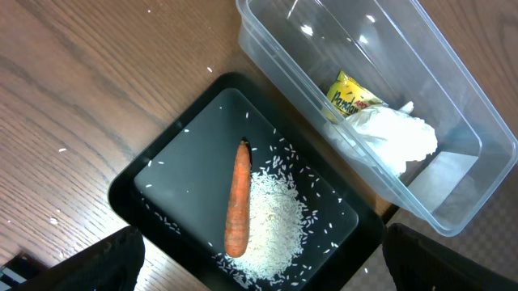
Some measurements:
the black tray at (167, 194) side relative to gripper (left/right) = Left
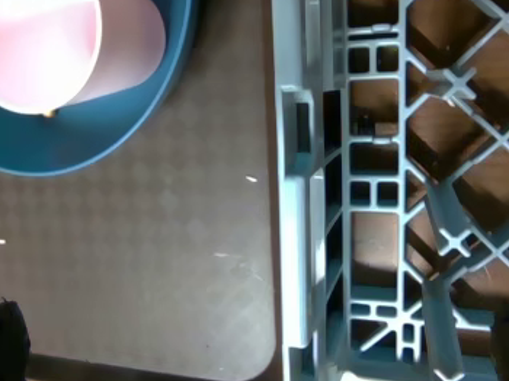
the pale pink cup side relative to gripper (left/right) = Left
